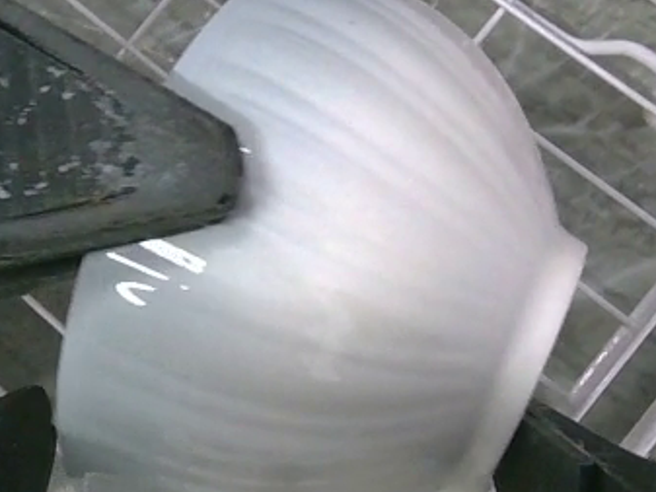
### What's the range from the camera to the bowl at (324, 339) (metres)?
0.109

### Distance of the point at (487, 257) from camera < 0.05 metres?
No.

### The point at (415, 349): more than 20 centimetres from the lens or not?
No.

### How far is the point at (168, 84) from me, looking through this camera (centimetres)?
11.9

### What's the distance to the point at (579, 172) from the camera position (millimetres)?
268

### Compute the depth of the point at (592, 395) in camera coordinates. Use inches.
9.9

